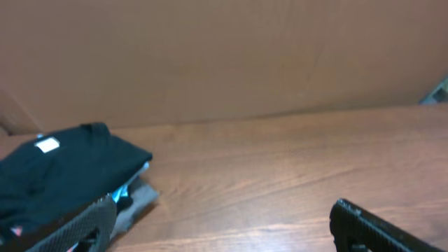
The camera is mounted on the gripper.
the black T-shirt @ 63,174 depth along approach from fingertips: 9 inches.
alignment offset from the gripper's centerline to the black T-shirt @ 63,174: 11 inches to the left, 7 inches down.
